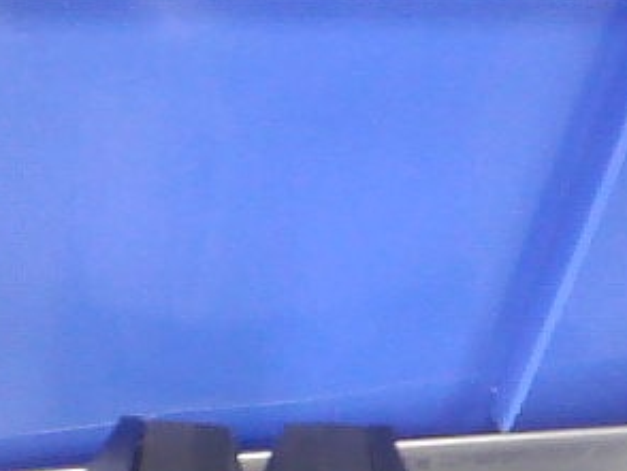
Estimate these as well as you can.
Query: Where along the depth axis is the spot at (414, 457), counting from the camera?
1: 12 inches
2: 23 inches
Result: 1
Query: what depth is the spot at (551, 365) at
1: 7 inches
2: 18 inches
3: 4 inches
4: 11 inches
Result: 4
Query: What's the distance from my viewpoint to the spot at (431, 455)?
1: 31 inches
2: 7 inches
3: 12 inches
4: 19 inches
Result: 3
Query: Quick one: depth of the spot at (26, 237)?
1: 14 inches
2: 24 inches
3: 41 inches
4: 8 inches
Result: 4
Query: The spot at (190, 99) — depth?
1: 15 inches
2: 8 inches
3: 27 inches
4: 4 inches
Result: 2
